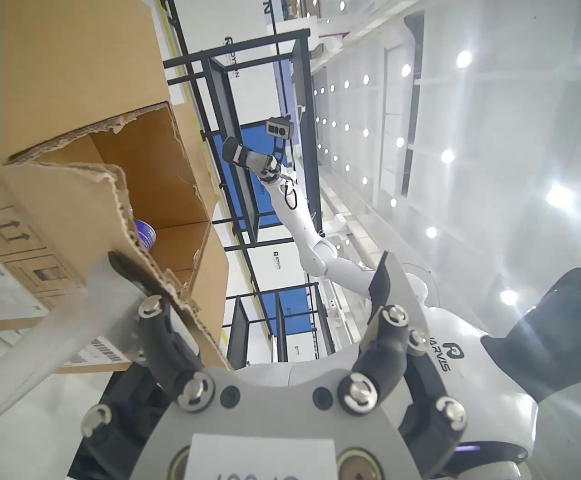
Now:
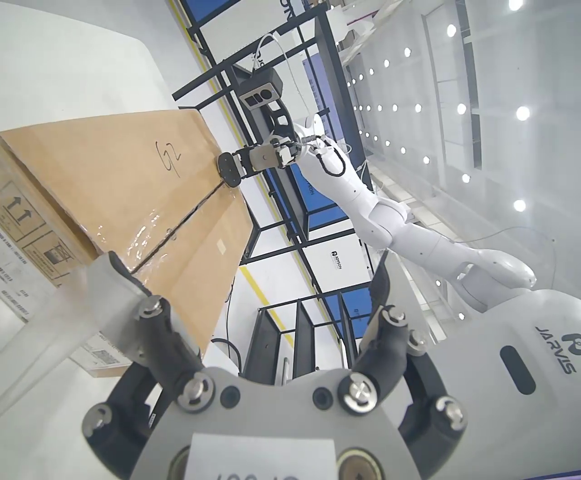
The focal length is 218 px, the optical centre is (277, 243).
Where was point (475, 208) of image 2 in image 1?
[396, 228]
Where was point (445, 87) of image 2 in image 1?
[391, 119]
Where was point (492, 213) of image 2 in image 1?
[409, 234]
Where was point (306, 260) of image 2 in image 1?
[248, 258]
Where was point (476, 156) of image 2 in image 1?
[404, 185]
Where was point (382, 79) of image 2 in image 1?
[340, 98]
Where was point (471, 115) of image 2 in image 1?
[406, 149]
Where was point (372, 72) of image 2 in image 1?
[333, 88]
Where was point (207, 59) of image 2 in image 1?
[175, 30]
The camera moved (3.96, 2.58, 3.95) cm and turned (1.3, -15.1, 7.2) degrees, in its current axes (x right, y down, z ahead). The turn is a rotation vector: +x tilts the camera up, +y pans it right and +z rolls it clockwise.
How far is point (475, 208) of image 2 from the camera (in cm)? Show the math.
In image 1: (396, 228)
Lens distortion: too large to triangulate
Estimated depth ≈ 407.6 cm
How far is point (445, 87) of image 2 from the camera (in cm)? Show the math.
In image 1: (391, 119)
Lens distortion: too large to triangulate
Estimated depth ≈ 354.8 cm
